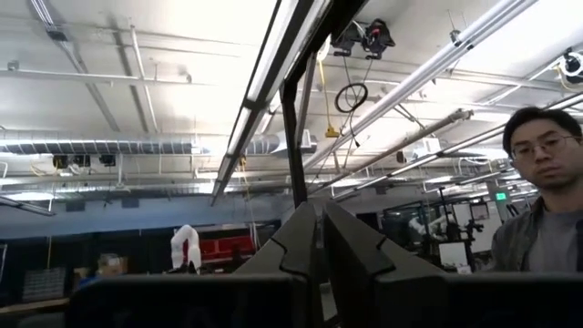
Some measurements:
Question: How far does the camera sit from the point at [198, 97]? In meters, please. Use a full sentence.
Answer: From where the picture was taken, the point at [198, 97] is about 3.632 meters away.

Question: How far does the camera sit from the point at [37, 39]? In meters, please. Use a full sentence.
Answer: From where the picture was taken, the point at [37, 39] is about 2.589 meters away.

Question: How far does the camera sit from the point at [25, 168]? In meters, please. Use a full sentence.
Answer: From where the picture was taken, the point at [25, 168] is about 4.557 meters away.

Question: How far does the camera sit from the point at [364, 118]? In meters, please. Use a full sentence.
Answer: From where the picture was taken, the point at [364, 118] is about 3.874 meters away.

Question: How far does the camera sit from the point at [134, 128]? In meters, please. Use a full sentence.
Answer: From where the picture was taken, the point at [134, 128] is about 4.157 meters away.

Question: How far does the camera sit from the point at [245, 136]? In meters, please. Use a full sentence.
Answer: From where the picture was taken, the point at [245, 136] is about 2.756 meters away.

